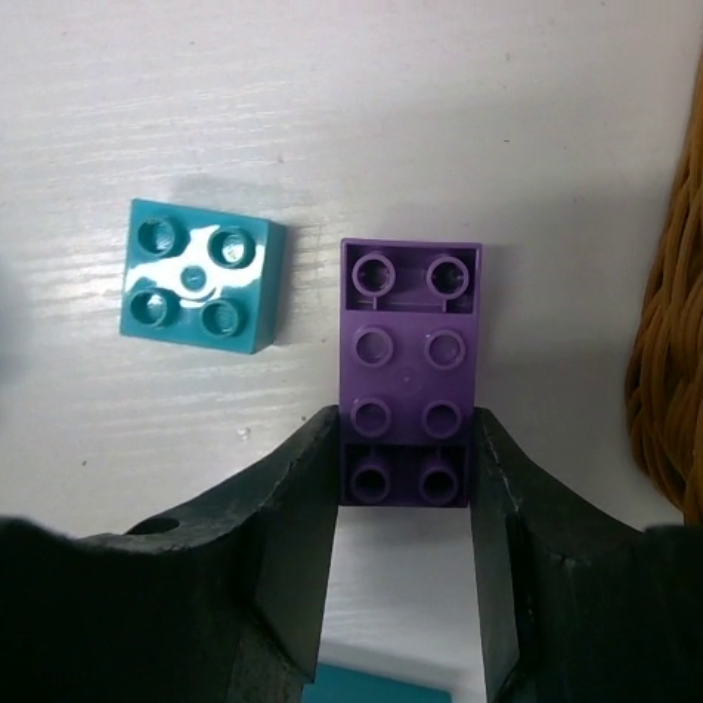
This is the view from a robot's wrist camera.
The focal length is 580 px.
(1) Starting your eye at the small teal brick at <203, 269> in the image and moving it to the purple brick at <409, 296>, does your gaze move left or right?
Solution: right
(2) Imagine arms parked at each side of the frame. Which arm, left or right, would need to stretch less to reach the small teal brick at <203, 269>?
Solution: left
